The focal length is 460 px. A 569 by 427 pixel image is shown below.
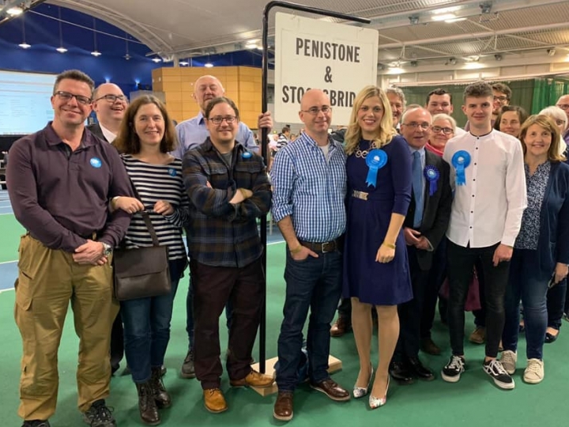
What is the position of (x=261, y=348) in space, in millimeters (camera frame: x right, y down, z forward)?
(-134, 776, 2655)

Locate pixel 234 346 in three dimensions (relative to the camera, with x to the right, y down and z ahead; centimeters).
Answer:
(-29, 76, 263)

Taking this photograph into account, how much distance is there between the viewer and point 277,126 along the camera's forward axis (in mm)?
19815

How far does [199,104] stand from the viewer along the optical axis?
119 inches

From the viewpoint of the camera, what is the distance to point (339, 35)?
278 centimetres

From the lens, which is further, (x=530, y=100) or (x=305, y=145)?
(x=530, y=100)

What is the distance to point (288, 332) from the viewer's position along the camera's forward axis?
2.44m

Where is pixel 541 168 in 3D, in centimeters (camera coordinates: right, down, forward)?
(155, -27, 276)

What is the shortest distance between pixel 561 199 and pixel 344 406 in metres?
1.77

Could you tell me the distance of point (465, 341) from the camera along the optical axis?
3370mm

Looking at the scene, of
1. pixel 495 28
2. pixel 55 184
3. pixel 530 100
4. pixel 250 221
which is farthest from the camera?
pixel 530 100

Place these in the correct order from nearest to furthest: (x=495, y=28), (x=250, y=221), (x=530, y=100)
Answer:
(x=250, y=221) < (x=495, y=28) < (x=530, y=100)

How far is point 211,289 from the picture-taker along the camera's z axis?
2391mm

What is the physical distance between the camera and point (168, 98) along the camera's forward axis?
1683 cm

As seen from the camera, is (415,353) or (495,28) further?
(495,28)

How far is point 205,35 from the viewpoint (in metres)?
16.9

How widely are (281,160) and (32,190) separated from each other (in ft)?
3.66

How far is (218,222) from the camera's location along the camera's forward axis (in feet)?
7.66

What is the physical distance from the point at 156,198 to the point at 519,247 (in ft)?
6.90

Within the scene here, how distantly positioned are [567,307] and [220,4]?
12.7 metres

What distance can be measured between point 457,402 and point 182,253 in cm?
172

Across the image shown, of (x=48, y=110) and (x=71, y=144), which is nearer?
(x=71, y=144)

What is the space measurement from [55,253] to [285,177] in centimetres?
110
